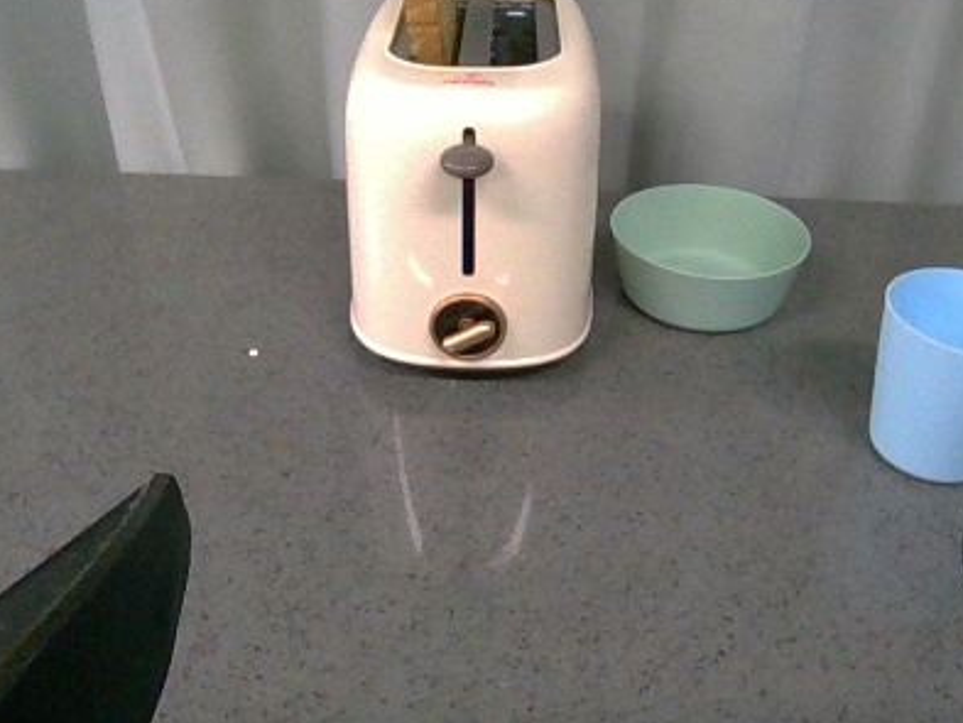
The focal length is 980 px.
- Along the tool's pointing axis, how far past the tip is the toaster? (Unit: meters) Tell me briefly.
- 0.340 m ahead.
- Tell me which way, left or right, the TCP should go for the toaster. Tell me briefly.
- Confirmed: left.
